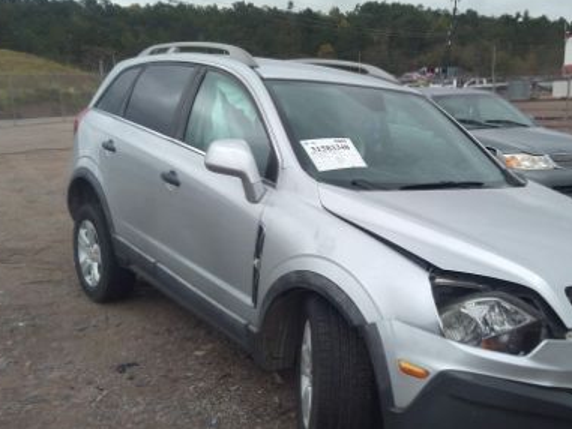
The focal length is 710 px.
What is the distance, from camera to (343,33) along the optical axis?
76.6 metres

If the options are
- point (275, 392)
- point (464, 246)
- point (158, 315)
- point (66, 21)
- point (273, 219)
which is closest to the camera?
point (464, 246)

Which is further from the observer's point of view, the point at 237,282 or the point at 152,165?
the point at 152,165

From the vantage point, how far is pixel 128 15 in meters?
68.5

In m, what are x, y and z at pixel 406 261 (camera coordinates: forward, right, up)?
(2.57, 0.44, -0.17)

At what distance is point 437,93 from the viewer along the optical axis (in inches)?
388

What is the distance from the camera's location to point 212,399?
3.70 metres

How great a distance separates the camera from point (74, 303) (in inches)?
209

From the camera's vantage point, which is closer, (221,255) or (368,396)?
(368,396)

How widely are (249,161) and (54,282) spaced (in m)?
3.22

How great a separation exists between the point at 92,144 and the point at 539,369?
3.76 meters

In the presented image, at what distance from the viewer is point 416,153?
377 cm

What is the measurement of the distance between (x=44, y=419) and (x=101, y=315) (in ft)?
5.02

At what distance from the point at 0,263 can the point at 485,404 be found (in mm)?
5265

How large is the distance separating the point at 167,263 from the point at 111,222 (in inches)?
33.5

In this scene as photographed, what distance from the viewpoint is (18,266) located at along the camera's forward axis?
6.37 meters

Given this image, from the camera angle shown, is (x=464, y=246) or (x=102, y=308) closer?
(x=464, y=246)

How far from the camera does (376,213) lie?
2.84 m

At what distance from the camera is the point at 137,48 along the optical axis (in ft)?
207

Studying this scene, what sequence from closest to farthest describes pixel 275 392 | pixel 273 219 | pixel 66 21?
pixel 273 219 → pixel 275 392 → pixel 66 21

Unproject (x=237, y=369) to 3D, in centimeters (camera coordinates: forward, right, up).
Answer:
(407, -28, -89)

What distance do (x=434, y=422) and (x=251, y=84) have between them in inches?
81.5

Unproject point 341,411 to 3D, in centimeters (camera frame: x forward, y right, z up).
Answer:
(273, 22, -77)
